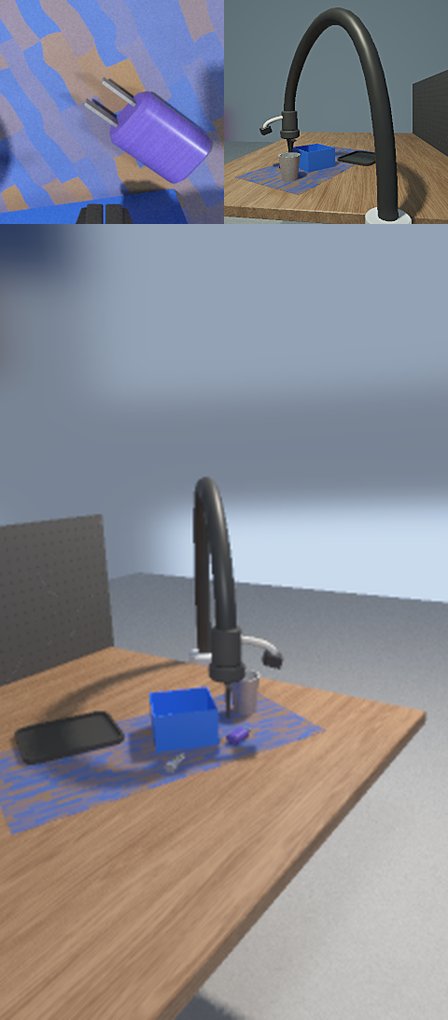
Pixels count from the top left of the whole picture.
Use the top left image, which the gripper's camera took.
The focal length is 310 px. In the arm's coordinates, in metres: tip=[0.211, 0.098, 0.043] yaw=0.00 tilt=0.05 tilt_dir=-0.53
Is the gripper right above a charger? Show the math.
Charger: pixel (155, 135)
Going straight down, the gripper lands at: (101, 157)
Error right in the picture ≈ 0.024 m
Error up in the picture ≈ 0.022 m
Picture right, in the arm's axes = (cos(yaw), sin(yaw)) = (cos(0.00), sin(0.00)) = (1.000, 0.000)
Picture up, in the arm's axes = (-sin(yaw), cos(yaw)) = (0.000, 1.000)
Move = error right × picture right + error up × picture up = 0.024 × (1.000, 0.000) + 0.022 × (0.000, 1.000) = (0.024, 0.022) m
Goal = tip + move = (0.211, 0.098) + (0.024, 0.022) = (0.235, 0.120) m
Distance to move = √(0.024² + 0.022²) = 0.033 m
Lined up (within 0.02 m)? 0.033 ≥ 0.02, so no
